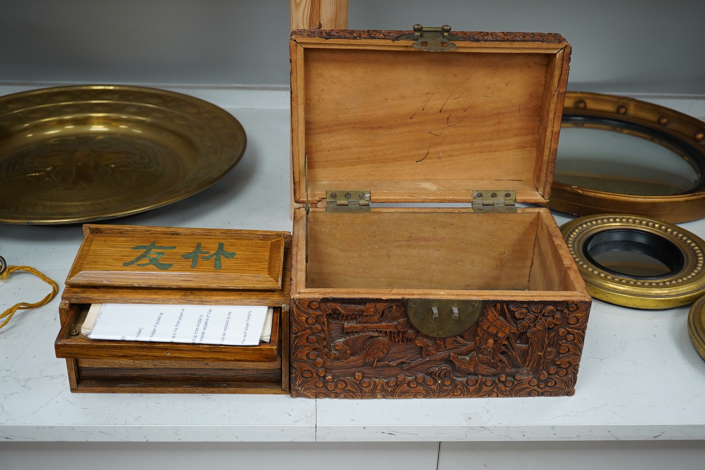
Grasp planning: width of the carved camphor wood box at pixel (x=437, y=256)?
27.3 cm.
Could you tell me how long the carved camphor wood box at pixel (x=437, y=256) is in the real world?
39.3 cm.
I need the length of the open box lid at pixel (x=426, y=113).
29.5 cm.
